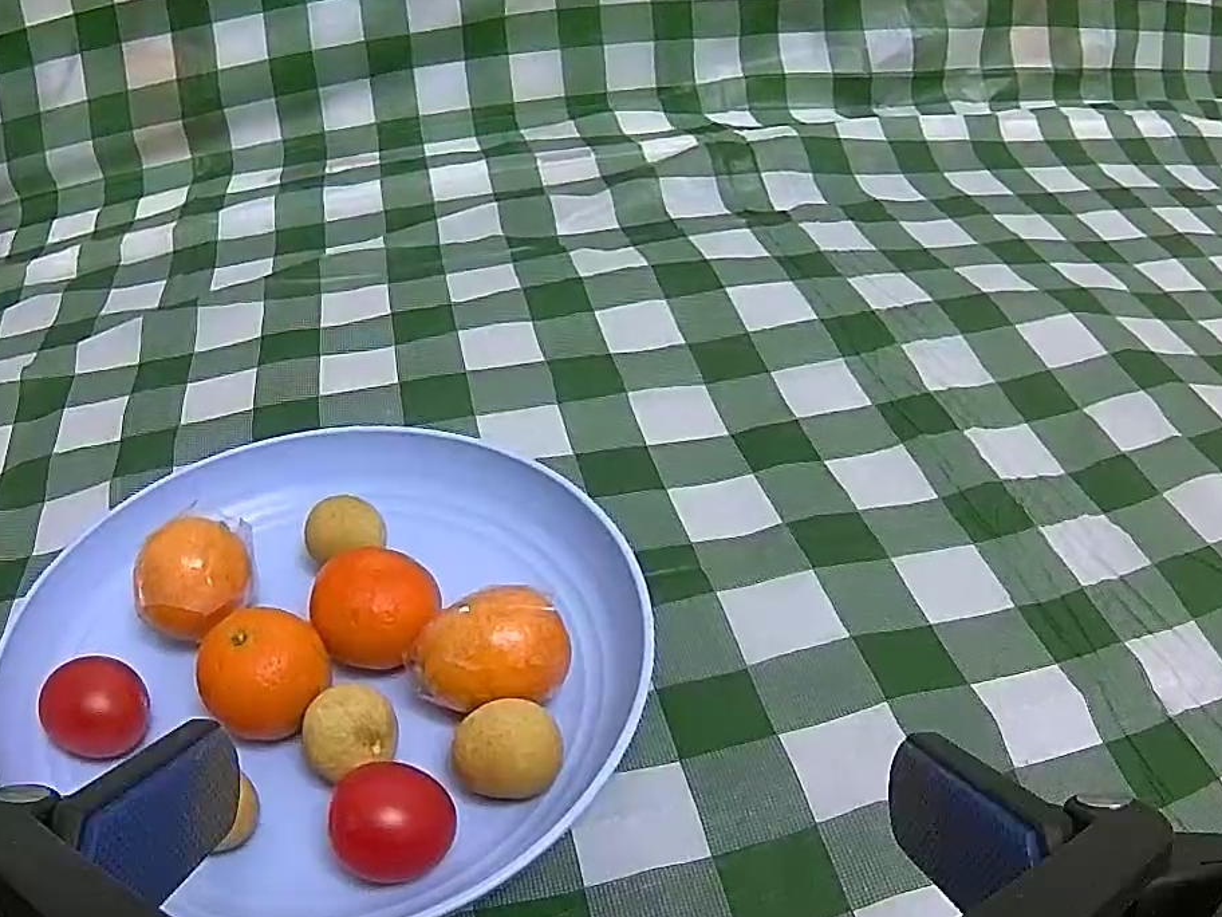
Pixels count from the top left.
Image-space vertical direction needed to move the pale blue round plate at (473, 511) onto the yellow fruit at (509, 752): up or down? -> down
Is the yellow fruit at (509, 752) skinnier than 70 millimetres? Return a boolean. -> true
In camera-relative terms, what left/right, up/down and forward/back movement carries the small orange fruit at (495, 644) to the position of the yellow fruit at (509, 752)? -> 5 millimetres right / 25 millimetres down / 21 millimetres back
